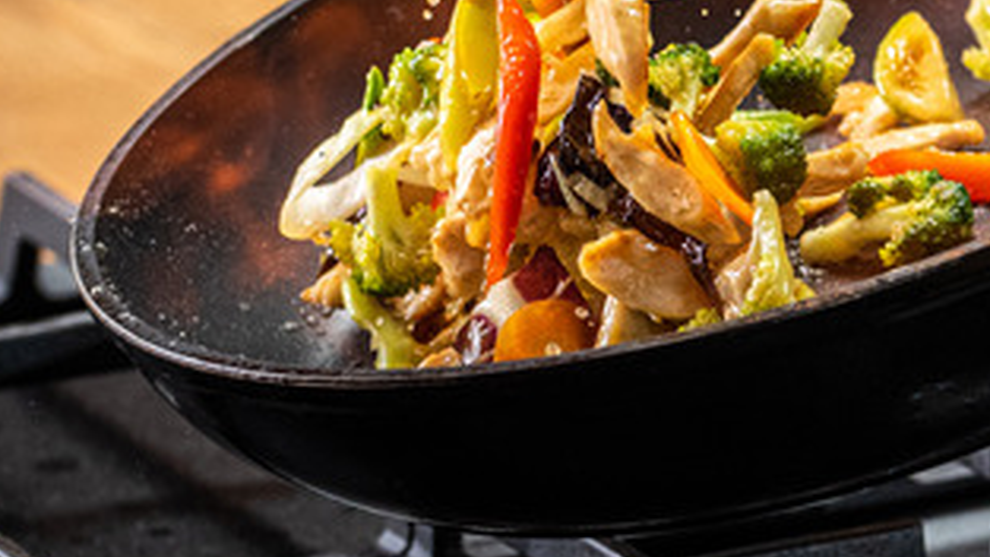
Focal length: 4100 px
Q1. Tell me the actual length of the broccoli floret @ [893, 219]. Answer in cm. Leave out the unit.
A1. 3.5

Q2. How wide does the hand have to open to take the broccoli floret @ [893, 219] in cm? Leave out the unit.
A2. 1.8

Q3. Estimate how far from the lens the broccoli floret @ [893, 219] is. Answer in cm. Leave out the unit.
A3. 83.0

